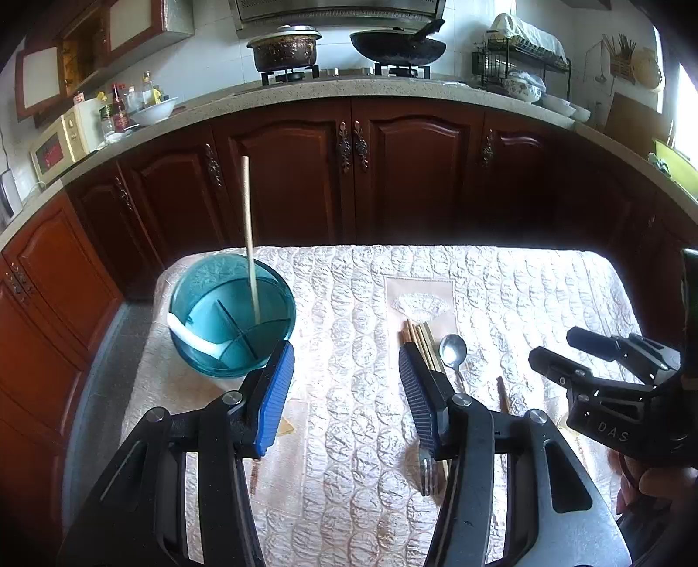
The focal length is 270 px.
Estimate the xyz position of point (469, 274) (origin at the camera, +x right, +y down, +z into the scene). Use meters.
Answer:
(0.182, -0.017, 0.367)

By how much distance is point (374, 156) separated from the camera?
717 mm

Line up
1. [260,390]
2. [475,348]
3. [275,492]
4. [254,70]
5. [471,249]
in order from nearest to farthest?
[260,390], [275,492], [475,348], [471,249], [254,70]

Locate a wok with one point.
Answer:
(397, 44)

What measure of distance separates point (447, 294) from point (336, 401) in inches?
8.35

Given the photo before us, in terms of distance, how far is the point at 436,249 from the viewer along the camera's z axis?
38.3cm

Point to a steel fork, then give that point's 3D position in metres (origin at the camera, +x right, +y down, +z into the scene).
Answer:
(428,473), at (0.084, 0.192, 0.217)

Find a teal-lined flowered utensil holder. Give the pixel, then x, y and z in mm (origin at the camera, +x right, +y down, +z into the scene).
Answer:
[230, 314], at (-126, 32, 275)

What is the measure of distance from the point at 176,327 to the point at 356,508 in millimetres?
239

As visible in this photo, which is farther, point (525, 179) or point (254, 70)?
point (254, 70)

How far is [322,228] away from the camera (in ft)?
2.92

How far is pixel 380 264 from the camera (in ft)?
1.24

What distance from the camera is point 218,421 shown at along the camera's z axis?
6.6cm

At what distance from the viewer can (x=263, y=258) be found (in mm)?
389

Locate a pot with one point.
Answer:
(286, 47)

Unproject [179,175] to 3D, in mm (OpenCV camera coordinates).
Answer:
(-539, -355, 699)

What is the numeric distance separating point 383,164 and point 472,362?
62.9cm

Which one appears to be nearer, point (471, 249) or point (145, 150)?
point (471, 249)

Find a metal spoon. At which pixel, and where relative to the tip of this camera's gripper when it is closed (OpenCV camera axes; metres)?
(453, 353), offset (0.137, 0.052, 0.186)

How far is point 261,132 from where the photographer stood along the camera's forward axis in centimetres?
64.5

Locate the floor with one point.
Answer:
[96,392]

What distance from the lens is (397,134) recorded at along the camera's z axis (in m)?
0.67

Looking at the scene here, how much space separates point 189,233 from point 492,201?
1.10 metres
